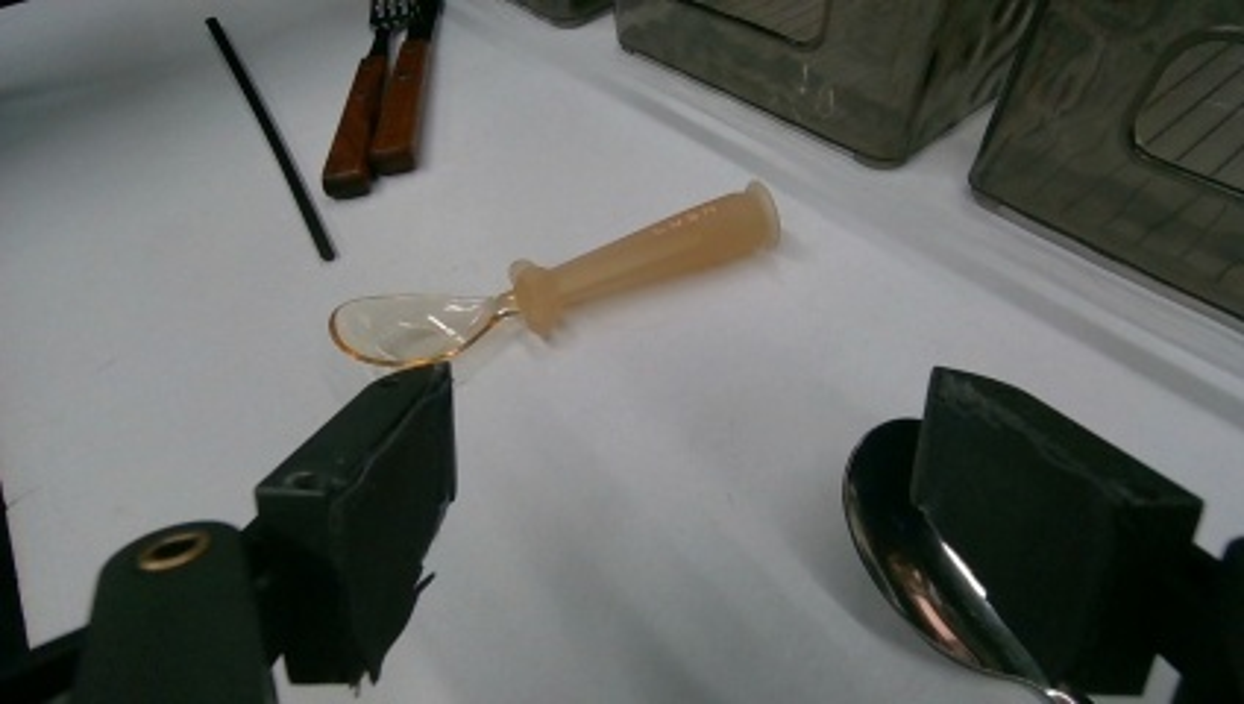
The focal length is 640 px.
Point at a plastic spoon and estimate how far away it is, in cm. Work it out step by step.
Pixel: (400, 330)
Opposite edges: (344, 349), (778, 221)
Apparent span = sqrt((778 - 344)^2 + (349 - 221)^2) = 452 px
Physical span ≈ 13.3 cm
Distance from the camera = focal length * physical span / apparent span = 640 * 13.3 / 452 = 18.8 cm
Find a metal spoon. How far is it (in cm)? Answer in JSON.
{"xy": [916, 570], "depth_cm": 11.4}
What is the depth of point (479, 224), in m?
0.219
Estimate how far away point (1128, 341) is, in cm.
16.0
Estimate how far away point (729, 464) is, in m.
0.150
